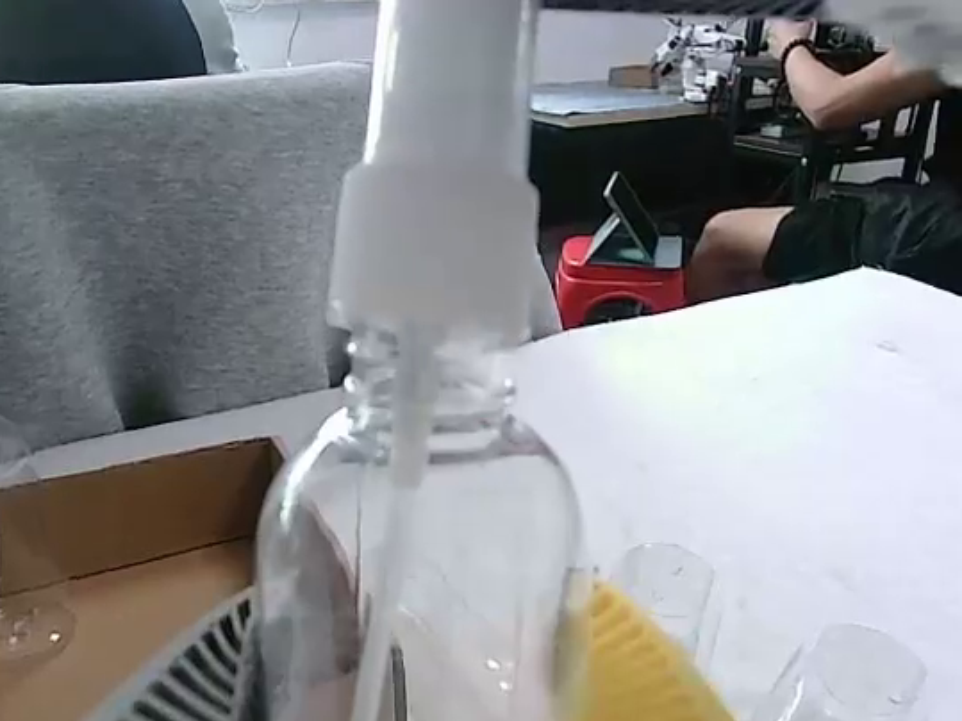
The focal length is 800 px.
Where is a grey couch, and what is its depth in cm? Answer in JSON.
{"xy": [127, 232], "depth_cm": 40.1}
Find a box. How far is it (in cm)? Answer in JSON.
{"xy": [150, 536], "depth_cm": 36.2}
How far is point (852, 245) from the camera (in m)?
1.287
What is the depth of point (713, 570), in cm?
34.8
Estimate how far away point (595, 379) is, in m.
0.515
